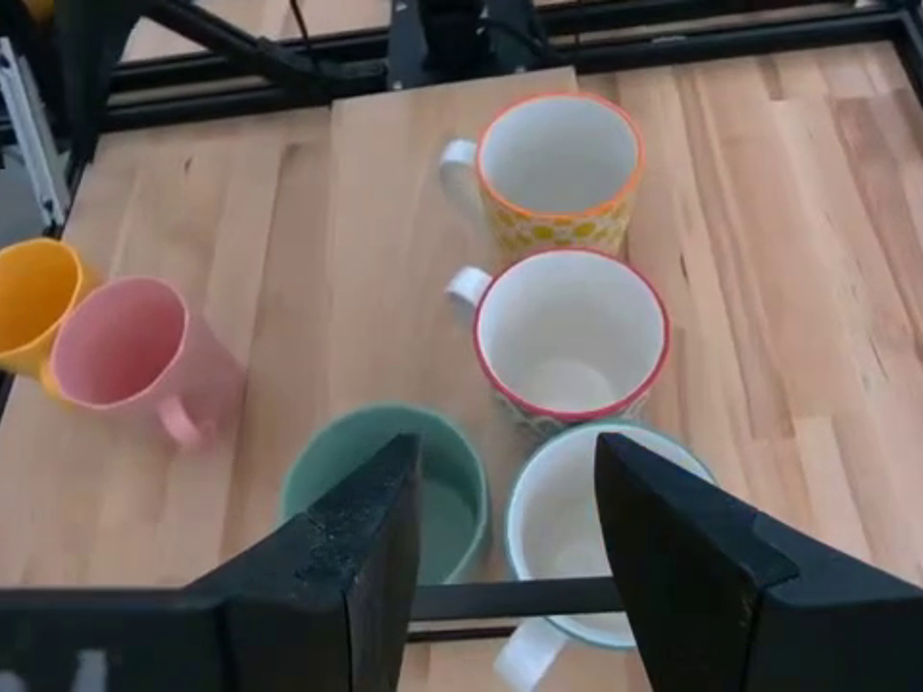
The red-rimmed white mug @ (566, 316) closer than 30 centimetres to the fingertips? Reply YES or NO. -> YES
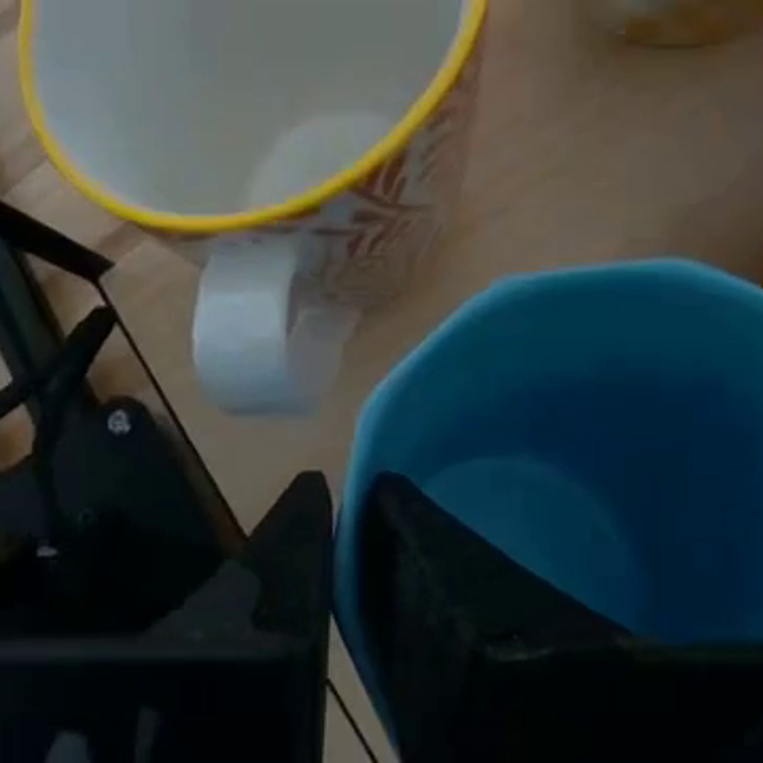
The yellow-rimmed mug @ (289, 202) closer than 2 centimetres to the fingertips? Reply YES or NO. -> NO
